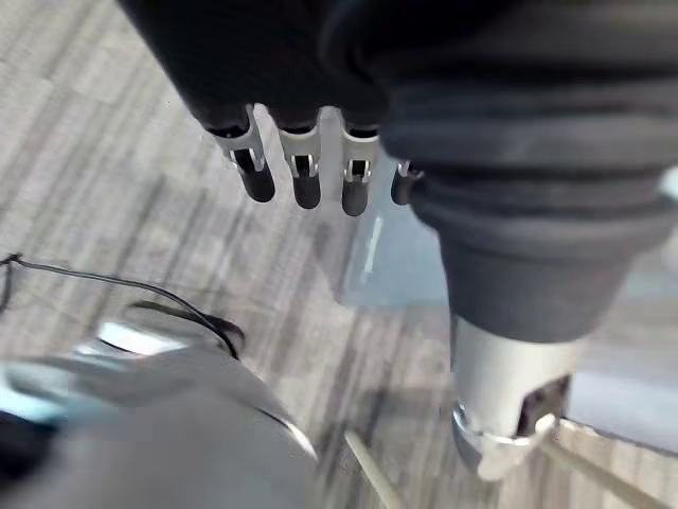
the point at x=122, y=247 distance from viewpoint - 0.527 meters
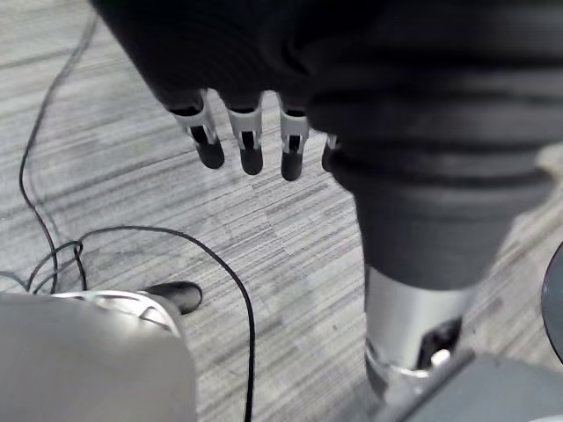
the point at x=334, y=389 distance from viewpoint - 0.581 meters
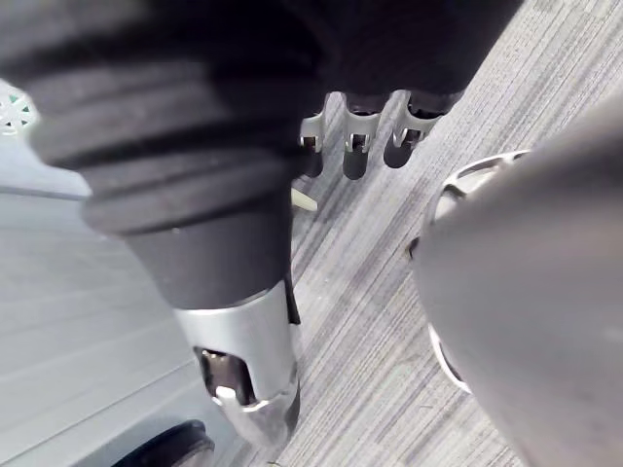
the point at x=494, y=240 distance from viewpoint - 0.096 meters
